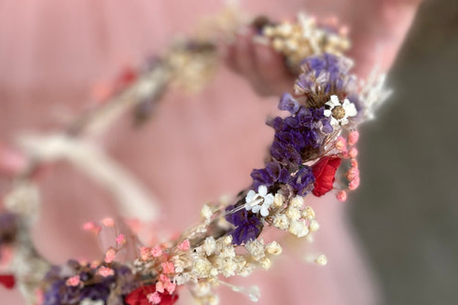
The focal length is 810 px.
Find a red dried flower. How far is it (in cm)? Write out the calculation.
Position in the image: (145, 304)
Edges: (126, 300), (175, 300)
Size in the image = 175 - 126 = 49 px
Physical size ≈ 1.9 cm
Distance = focal length × physical size / size in the image = 810 × 1.9 / 49 = 31.4 cm
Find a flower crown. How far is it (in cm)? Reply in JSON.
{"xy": [220, 225], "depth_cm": 31.9}
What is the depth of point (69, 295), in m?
0.33
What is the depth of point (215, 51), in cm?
43.8
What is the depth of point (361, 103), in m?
0.32
